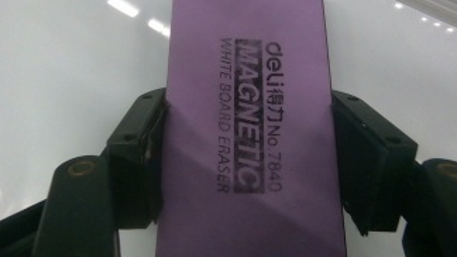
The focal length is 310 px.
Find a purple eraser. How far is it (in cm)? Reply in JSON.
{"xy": [251, 213], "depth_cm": 7.3}
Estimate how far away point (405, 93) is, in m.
0.12
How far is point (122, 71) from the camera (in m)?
0.12
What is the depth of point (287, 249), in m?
0.07
